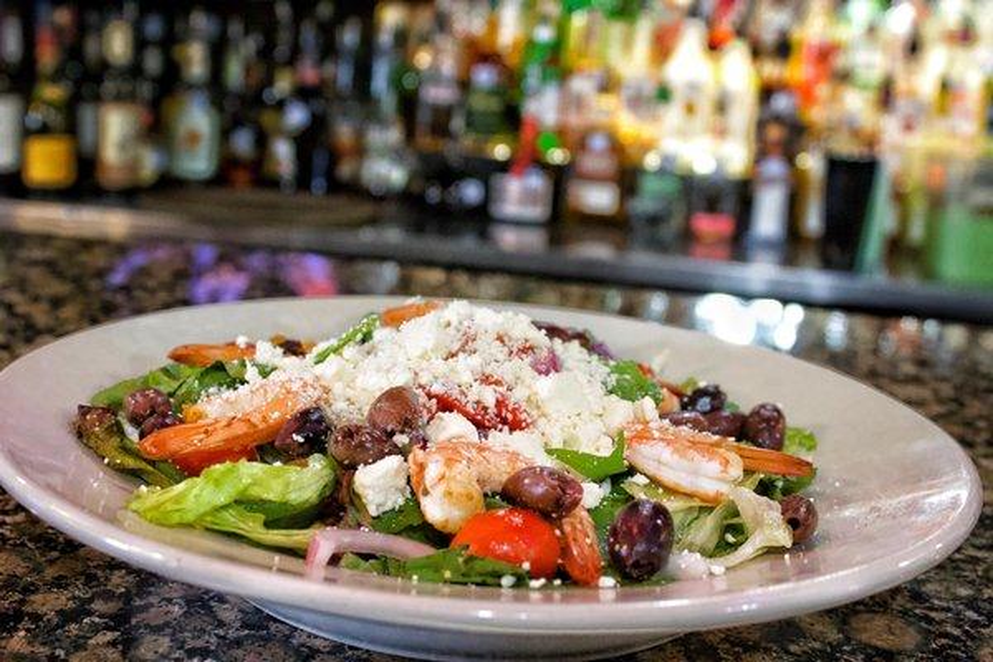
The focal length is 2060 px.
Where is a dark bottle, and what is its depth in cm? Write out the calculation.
Position in the image: (310, 115)
Edge pixels: (307, 19), (313, 194)
Size in the image = sqrt((313 - 307)**2 + (194 - 19)**2) = 175 px
Real size ~ 28.6 cm
Depth = focal length * real size / size in the image = 2060 * 28.6 / 175 = 336.7 cm
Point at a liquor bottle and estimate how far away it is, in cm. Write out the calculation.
Position in the image: (119, 108)
Edge pixels: (118, 191), (126, 5)
Size in the image = sqrt((126 - 118)**2 + (191 - 5)**2) = 186 px
Real size ~ 28.6 cm
Depth = focal length * real size / size in the image = 2060 * 28.6 / 186 = 316.8 cm
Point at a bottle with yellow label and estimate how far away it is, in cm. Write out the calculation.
Position in the image: (48, 119)
Edge pixels: (48, 14), (50, 194)
Size in the image = sqrt((50 - 48)**2 + (194 - 14)**2) = 180 px
Real size ~ 27.9 cm
Depth = focal length * real size / size in the image = 2060 * 27.9 / 180 = 319.3 cm
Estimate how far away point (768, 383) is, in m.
1.638
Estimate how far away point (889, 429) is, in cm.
151.2
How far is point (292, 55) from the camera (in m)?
3.376
